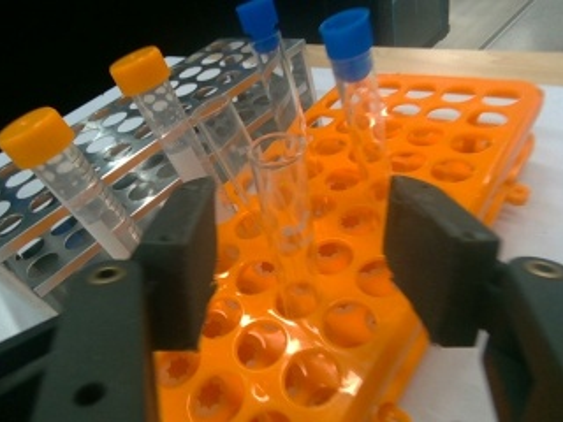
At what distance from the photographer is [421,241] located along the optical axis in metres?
0.08

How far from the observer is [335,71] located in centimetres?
13.5

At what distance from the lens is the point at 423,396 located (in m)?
0.15

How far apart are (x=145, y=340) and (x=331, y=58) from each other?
0.357 ft

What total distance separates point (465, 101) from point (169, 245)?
0.20m

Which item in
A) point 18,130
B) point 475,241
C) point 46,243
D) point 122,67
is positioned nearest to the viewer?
point 475,241

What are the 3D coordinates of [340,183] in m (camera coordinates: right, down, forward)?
(0.030, -0.014, 0.193)

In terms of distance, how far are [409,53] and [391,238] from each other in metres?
0.41

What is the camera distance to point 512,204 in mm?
203

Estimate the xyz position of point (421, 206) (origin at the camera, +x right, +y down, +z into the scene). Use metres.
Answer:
(0.030, -0.001, 0.082)

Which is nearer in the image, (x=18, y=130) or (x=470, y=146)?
(x=18, y=130)

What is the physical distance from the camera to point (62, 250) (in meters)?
0.21

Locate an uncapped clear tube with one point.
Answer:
(280, 192)

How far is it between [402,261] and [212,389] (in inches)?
3.20

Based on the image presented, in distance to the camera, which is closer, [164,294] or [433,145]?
[164,294]

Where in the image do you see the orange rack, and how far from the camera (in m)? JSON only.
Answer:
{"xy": [465, 132], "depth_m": 0.193}

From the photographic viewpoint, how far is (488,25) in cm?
198.8

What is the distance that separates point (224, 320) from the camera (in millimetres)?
148

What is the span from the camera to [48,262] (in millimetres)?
206
